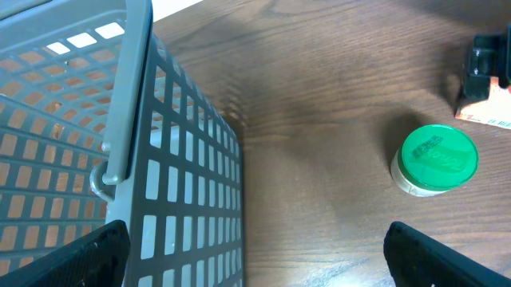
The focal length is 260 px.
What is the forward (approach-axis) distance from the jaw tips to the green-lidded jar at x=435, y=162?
Approx. 146 mm.
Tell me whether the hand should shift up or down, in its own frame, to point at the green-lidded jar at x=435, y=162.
The gripper should go down.
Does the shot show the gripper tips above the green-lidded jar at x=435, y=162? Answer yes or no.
No.
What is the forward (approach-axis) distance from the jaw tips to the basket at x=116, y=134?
Approx. 48 mm.
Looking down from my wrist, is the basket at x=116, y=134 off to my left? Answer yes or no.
Yes
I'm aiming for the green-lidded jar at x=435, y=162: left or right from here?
Right, judging by the image.
